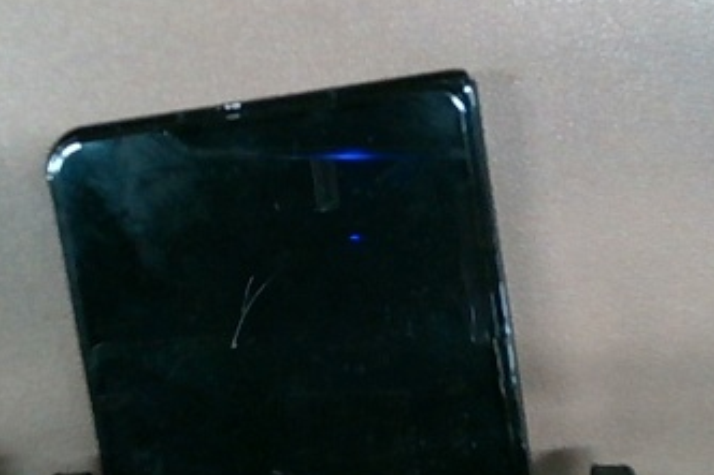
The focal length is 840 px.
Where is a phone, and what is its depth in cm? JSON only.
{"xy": [287, 274], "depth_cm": 13.4}
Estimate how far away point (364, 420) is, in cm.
13.7
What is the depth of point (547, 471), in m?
0.152
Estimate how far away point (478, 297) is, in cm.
13.5
